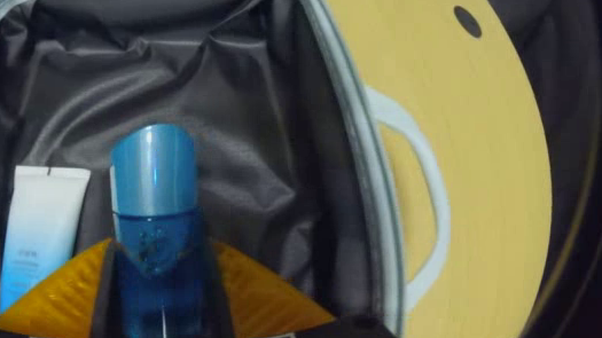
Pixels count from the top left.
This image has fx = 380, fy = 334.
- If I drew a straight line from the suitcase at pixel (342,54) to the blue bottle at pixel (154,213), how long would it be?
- In the real scene, the suitcase at pixel (342,54) and the blue bottle at pixel (154,213) are separated by 15.1 cm, point to point.
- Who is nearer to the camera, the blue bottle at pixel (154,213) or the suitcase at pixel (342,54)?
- From the camera's viewpoint, the closer of the blue bottle at pixel (154,213) and the suitcase at pixel (342,54) is the blue bottle.
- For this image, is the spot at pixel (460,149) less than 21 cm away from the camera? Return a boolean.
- False
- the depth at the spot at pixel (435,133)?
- From the viewpoint of this photo, the spot at pixel (435,133) is 32.1 cm away.
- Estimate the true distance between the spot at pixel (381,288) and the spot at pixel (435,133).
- Going straight from the spot at pixel (381,288) to the spot at pixel (435,133) covers 19.6 cm.
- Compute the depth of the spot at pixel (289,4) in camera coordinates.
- The spot at pixel (289,4) appears at a camera distance of 25.1 cm.
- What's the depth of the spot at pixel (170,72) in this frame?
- The depth of the spot at pixel (170,72) is 26.9 cm.
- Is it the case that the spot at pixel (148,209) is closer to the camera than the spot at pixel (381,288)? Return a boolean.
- True
